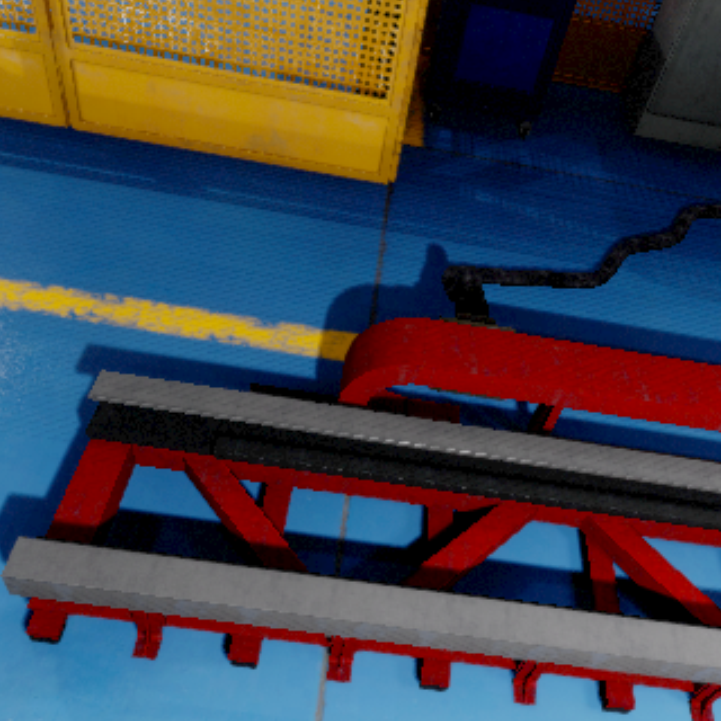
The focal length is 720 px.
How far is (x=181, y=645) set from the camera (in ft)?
8.30

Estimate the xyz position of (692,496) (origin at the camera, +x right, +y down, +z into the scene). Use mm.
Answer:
(1354, 551, 2866)

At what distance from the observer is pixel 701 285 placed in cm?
426

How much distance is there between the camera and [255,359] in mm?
3434

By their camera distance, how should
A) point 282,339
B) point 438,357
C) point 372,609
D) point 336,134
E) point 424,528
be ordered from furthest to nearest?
point 336,134 > point 282,339 > point 424,528 > point 438,357 > point 372,609

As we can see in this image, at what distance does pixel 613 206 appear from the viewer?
4732 mm

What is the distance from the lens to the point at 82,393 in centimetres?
319

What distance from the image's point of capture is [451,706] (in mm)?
2485

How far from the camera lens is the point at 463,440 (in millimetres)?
2765

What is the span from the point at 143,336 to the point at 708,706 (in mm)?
2779

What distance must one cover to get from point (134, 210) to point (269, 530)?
2218 mm

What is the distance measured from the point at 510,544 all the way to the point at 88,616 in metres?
1.57

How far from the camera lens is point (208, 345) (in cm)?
346

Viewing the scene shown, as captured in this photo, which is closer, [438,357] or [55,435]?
[438,357]

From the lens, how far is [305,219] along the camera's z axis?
13.8ft

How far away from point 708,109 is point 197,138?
12.3 feet

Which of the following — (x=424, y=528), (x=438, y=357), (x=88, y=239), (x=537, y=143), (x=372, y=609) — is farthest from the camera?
(x=537, y=143)

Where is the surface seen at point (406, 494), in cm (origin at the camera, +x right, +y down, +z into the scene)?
(19, 53, 287)

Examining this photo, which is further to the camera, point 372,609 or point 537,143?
point 537,143

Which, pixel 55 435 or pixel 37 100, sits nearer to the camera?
pixel 55 435

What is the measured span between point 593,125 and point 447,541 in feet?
13.1

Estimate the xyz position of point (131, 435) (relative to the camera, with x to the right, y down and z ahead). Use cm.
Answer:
(-84, 28, 276)

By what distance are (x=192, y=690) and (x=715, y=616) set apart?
6.14ft
